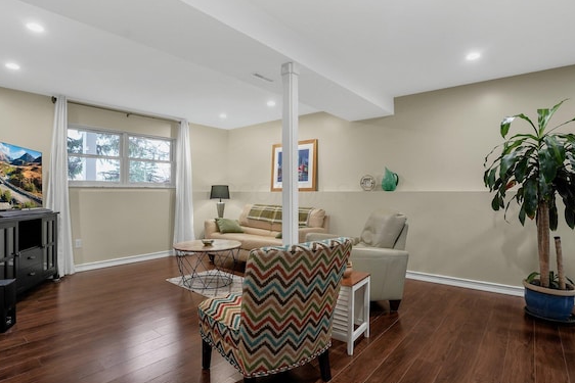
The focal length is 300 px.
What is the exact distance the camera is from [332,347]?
2.31 m

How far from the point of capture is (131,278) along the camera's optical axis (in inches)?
161

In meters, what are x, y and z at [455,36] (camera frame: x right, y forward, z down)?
(1.51, 2.75, -1.39)

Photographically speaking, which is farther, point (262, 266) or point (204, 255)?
point (204, 255)

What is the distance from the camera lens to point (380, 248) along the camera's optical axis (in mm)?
3026

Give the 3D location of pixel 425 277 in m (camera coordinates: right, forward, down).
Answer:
(1.84, 4.10, 1.15)

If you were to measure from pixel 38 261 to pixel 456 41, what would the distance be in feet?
16.8

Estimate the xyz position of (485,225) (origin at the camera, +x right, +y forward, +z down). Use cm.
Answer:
(238, 369, 41)

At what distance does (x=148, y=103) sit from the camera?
4.72 meters

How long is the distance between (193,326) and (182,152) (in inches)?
147

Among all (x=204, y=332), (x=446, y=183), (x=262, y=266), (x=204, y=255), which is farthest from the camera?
(x=204, y=255)

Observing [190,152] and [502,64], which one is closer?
[502,64]

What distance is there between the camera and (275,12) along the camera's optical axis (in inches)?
95.3

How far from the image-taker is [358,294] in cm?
259

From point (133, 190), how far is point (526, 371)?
17.6ft

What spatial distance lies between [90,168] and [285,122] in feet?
12.0

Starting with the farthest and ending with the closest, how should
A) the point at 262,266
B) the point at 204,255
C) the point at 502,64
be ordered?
the point at 204,255 > the point at 502,64 > the point at 262,266

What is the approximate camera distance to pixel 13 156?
3.62m

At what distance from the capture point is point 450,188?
4.02 meters

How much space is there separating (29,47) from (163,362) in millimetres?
3108

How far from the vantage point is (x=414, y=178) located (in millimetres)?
4298

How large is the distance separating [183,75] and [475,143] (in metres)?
3.68
